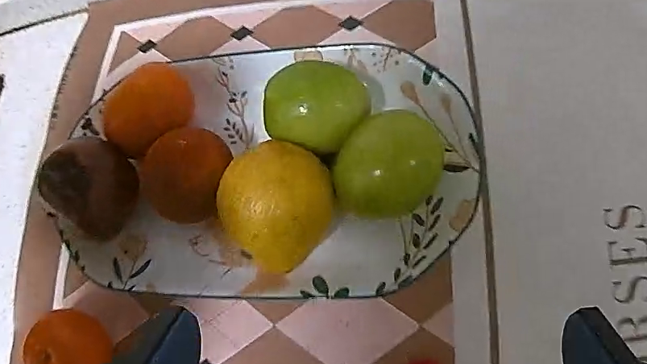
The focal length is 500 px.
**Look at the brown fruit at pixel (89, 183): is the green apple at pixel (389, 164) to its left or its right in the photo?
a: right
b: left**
a

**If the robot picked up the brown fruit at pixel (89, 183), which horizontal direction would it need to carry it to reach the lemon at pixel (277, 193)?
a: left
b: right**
b

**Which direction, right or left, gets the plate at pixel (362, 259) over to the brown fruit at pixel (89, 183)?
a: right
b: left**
b

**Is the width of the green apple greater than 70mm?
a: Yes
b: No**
b

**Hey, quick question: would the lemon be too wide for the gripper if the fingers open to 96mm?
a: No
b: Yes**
a

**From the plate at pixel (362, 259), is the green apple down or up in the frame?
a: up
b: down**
a

